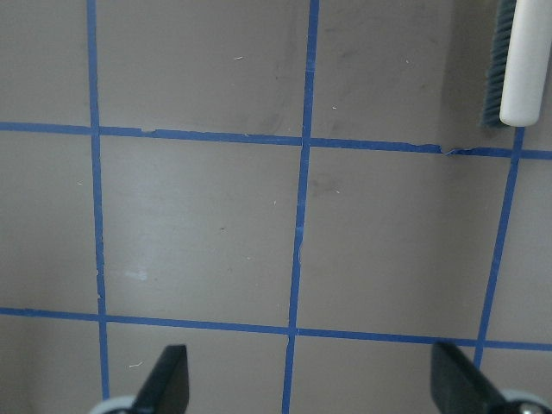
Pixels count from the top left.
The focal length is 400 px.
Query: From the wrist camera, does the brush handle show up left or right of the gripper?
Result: Right.
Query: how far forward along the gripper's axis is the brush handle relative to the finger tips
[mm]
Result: Approx. 233 mm.
